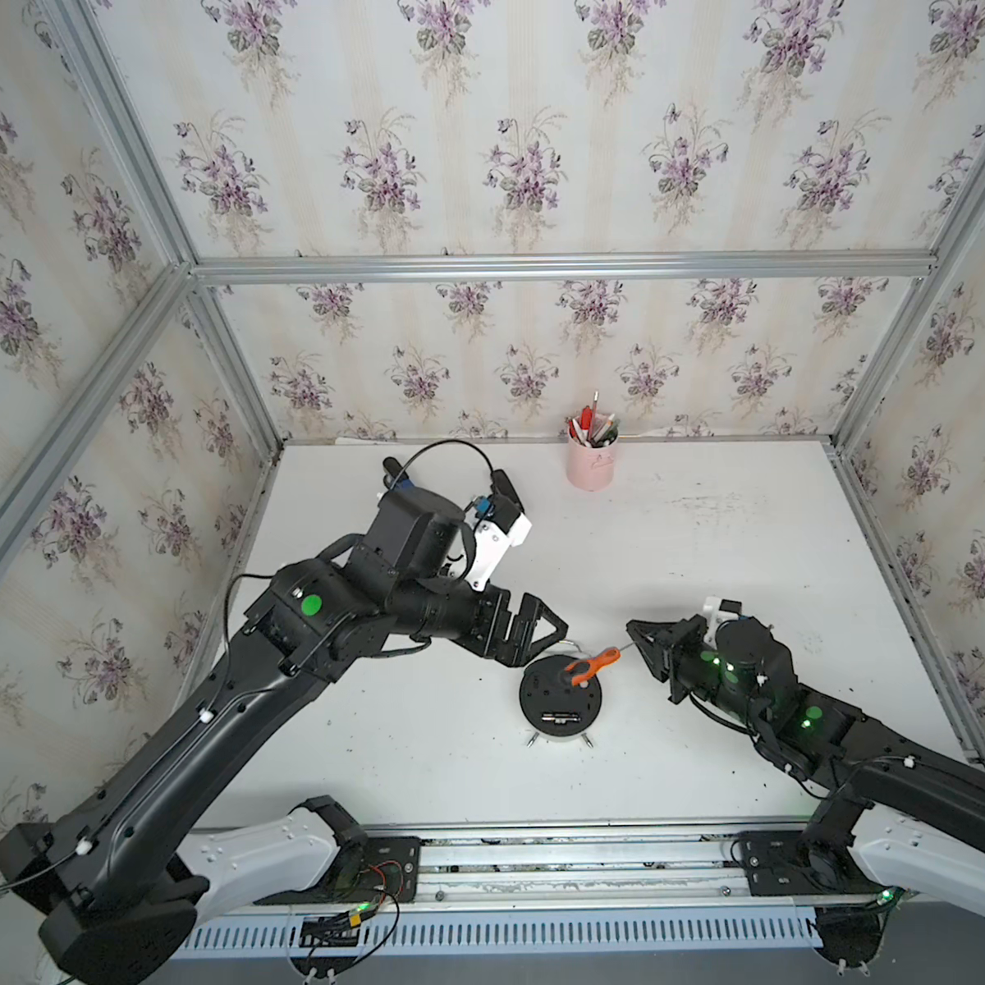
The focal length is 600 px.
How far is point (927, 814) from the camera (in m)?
0.52
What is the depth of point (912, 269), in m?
0.97
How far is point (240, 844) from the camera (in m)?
0.53
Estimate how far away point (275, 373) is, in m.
1.14
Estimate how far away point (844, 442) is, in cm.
125.3
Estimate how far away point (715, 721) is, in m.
0.66
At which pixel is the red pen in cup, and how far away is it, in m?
(587, 413), 1.096 m
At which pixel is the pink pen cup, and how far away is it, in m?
(591, 456), 1.085 m
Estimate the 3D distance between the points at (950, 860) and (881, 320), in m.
0.86
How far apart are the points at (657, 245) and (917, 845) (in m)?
0.86
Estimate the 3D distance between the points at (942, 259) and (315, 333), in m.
1.05
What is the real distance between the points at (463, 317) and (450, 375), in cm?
13.2
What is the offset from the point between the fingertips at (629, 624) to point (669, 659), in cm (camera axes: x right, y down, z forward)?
3.1, 2.1, -9.5
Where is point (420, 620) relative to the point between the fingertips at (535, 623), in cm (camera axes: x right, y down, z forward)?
-9.8, -2.9, -12.4
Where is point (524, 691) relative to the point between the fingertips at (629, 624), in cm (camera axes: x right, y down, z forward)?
-14.1, 10.7, 5.5
